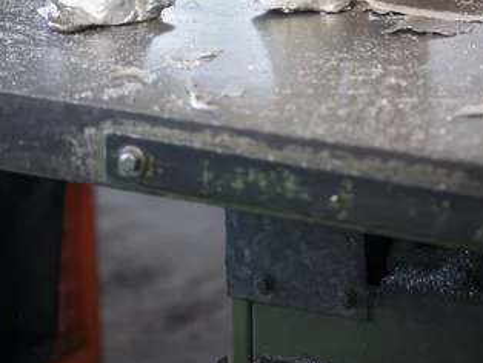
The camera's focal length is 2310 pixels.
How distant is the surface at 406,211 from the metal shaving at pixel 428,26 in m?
0.27
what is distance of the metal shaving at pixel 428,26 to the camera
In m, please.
1.65
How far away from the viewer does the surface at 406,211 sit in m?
1.41
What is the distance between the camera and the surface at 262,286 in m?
1.60
